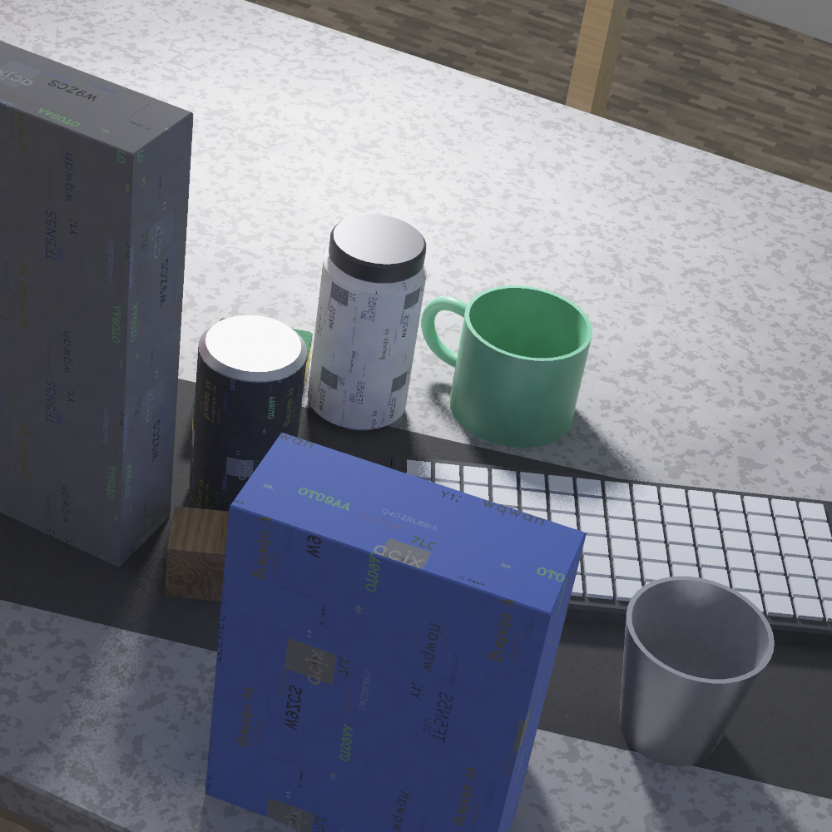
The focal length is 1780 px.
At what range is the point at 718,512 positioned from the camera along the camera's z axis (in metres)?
1.180

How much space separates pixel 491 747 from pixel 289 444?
0.177 m

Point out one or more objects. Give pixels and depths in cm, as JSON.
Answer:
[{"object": "box", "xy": [381, 647], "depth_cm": 85.0}, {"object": "mug", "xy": [507, 381], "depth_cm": 119.7}]

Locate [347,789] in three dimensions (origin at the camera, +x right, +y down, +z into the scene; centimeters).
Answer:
(-3.5, 19.2, 91.6)

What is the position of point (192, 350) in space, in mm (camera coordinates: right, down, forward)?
(-159, -47, 1270)

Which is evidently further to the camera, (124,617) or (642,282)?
(642,282)

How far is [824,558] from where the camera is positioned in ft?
3.787

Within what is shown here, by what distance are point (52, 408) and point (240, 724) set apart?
0.777 feet

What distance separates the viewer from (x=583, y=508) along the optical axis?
116.1 cm

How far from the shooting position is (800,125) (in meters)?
3.463

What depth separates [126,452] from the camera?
40.73 inches

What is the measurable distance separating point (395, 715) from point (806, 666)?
0.335 metres

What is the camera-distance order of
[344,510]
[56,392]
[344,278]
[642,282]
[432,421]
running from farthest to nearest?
[642,282]
[432,421]
[344,278]
[56,392]
[344,510]

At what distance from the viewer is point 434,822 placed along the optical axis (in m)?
0.908

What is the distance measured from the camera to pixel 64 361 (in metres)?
1.012

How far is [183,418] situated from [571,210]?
1.445 ft

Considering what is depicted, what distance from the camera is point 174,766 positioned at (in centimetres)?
97.1

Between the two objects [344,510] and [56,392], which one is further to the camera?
[56,392]
